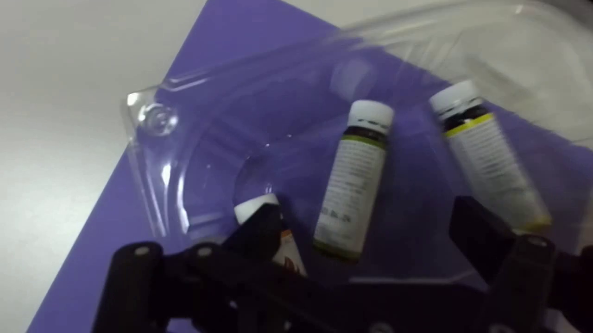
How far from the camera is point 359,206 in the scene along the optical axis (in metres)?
0.161

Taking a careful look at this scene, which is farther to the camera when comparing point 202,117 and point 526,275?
point 202,117

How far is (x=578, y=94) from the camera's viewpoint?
22.2 centimetres

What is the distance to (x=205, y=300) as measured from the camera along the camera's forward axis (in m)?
0.109

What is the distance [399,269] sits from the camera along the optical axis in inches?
7.29

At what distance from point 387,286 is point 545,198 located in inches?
6.41

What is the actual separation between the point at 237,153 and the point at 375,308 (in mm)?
123

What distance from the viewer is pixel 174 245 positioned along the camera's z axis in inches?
4.13

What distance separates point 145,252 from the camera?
104mm

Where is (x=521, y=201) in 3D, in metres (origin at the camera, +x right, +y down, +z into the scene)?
(0.109, 0.016, 0.166)

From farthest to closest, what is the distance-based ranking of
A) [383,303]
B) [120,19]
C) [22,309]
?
1. [120,19]
2. [22,309]
3. [383,303]

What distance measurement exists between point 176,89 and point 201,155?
0.127 feet

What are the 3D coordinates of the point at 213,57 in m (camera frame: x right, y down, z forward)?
(-0.047, -0.062, 0.189)

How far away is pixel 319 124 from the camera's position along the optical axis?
0.192 metres

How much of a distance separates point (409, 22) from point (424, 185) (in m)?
0.102

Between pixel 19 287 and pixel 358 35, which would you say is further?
pixel 358 35

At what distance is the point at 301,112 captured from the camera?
191 mm

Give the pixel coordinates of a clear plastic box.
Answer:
(180, 199)
